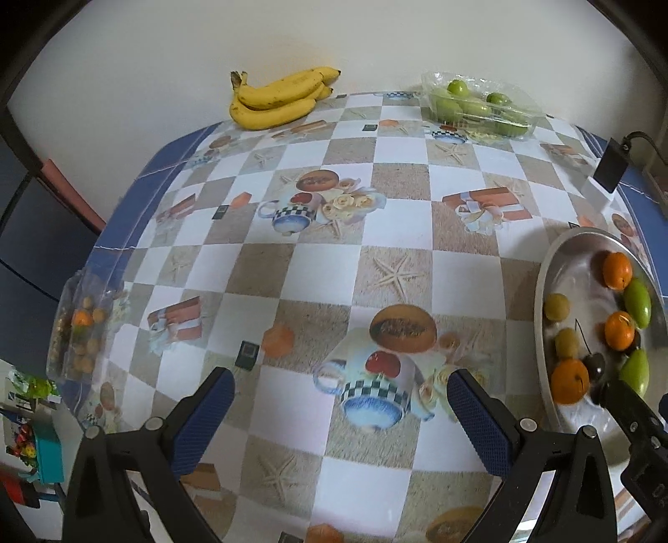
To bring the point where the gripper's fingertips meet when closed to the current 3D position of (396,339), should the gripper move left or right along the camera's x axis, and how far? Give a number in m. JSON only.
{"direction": "right", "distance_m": 0.045}

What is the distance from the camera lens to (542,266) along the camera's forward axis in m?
0.157

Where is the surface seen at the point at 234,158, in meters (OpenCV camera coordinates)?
(-0.172, -0.225, 0.358)

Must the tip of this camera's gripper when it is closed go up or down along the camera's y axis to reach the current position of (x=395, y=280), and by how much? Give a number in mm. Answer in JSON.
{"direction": "up", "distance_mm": 46}

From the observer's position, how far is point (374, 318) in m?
0.204

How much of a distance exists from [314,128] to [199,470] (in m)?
0.471

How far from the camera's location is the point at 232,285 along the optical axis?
0.247 m

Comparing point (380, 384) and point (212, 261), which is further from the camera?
point (212, 261)

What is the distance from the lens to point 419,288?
0.677 feet

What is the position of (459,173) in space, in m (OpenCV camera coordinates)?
(0.139, -0.140, 0.250)

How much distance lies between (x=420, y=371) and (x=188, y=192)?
42.0cm

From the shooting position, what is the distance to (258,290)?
237 mm

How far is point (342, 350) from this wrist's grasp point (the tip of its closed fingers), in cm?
6.8

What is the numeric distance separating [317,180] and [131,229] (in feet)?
1.237

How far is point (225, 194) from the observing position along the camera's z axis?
0.317 meters

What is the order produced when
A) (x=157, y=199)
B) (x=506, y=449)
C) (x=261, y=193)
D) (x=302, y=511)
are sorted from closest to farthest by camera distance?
(x=506, y=449) → (x=302, y=511) → (x=261, y=193) → (x=157, y=199)

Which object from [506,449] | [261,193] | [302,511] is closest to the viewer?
[506,449]

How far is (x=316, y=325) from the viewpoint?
0.211 meters

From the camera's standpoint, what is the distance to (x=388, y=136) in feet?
0.980

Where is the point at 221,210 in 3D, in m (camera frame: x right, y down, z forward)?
(-0.156, -0.111, 0.303)

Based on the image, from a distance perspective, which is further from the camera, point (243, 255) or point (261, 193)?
point (261, 193)

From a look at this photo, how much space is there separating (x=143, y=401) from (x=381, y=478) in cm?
26.3

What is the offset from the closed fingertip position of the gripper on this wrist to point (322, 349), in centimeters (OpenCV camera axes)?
(-1.2, 1.0, 7.1)

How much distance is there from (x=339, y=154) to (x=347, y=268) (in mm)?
174

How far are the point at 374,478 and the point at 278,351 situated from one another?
128 mm

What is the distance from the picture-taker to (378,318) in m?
0.203
